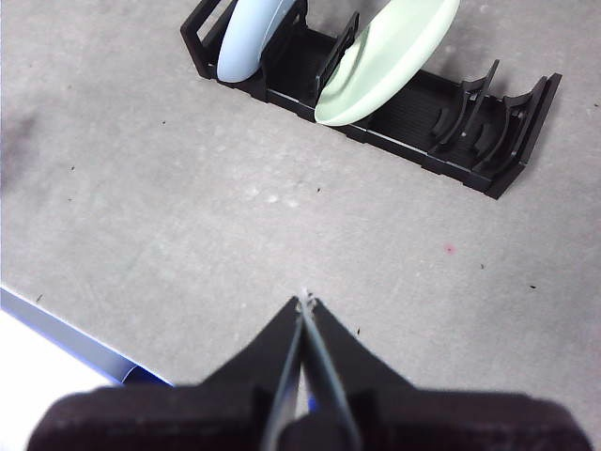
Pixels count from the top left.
Which one is more distant from the lens: the rack at (441, 132) or the blue plate at (249, 38)? -> rack
How much more depth does the spot at pixel (511, 214) have than the spot at pixel (395, 53), in centimeters? No need to be exact. -> 10
Please report the distance between the lens and the spot at pixel (536, 99). [centimeters] No need to be exact. -> 44
How far from the camera would you say the spot at pixel (428, 261) is, in centimeters? No need to be exact. -> 46
Which is closest to the camera between the spot at pixel (57, 129) and the spot at pixel (432, 242)? -> spot at pixel (432, 242)
the depth at the spot at pixel (520, 329), in centimeters? No need to be exact. -> 43
Kindly provide the distance between the rack at (441, 132) and the blue plate at (249, 38). [centimeters] No need to be exact. -> 24
Let me check the distance from the spot at pixel (536, 99) to the spot at pixel (57, 129). [centimeters] No need to be exact. -> 56
